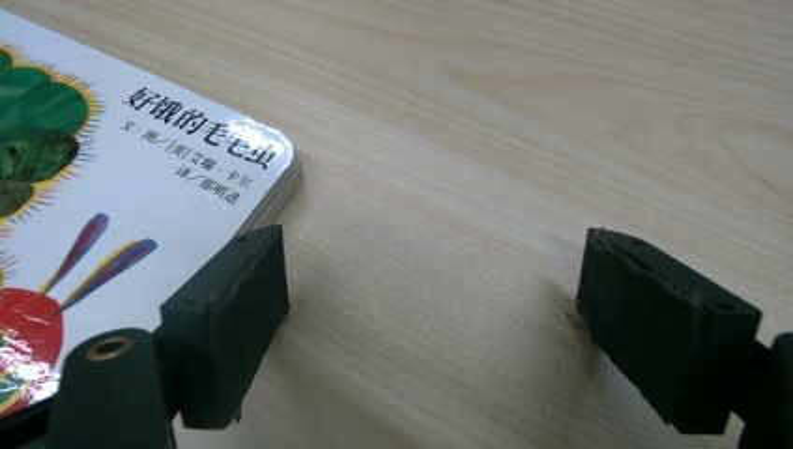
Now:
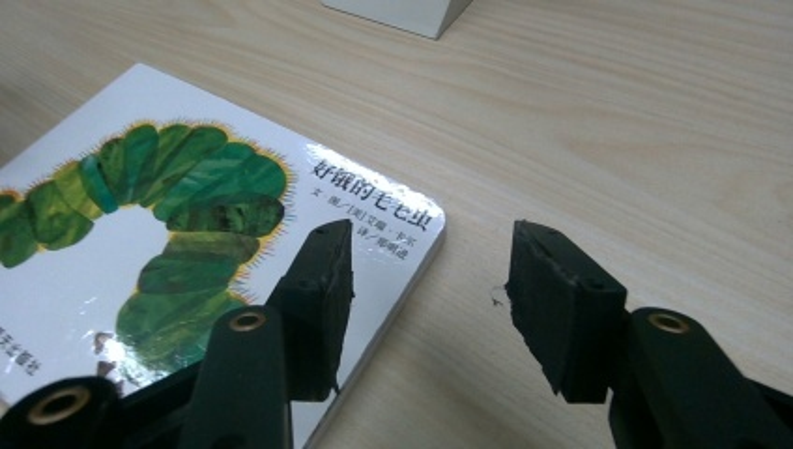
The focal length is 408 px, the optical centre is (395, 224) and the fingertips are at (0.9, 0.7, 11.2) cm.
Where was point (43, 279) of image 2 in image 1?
out of view
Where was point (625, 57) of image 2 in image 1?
out of view
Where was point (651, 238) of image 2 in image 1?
[545, 175]
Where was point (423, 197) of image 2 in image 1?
[269, 130]
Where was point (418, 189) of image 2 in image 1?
[263, 122]
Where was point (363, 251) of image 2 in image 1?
[181, 195]
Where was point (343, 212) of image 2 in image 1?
[160, 149]
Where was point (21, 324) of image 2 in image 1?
out of view
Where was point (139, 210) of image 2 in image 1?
out of view
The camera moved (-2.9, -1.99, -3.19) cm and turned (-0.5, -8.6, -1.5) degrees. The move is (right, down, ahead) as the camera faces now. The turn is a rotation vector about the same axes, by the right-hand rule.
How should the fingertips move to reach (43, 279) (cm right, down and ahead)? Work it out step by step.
Match in image 1: out of view, so can't triangulate
Depth ≈ 15.7 cm
Right of the camera ≈ -13.7 cm
Down from the camera ≈ 2.2 cm
From the fingertips = (right, down, depth) - fingertips = (-13.7, 2.2, 15.7) - (0.9, 0.7, 11.2) = (-14.6, 1.5, 4.5) cm
Would closing now pinch that exact spot? no
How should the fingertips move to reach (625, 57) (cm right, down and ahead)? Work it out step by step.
Match in image 1: out of view, so can't triangulate
Depth ≈ 19.4 cm
Right of the camera = (x - centre x) × depth / focal length = (625 - 395) × 19.4 / 408 = 10.9 cm
Down from the camera = (y - centre y) × depth / focal length = (57 - 224) × 19.4 / 408 = -7.9 cm
From the fingertips = (right, down, depth) - fingertips = (10.9, -7.9, 19.4) - (0.9, 0.7, 11.2) = (10.0, -8.6, 8.2) cm
Would closing now pinch that exact spot? no
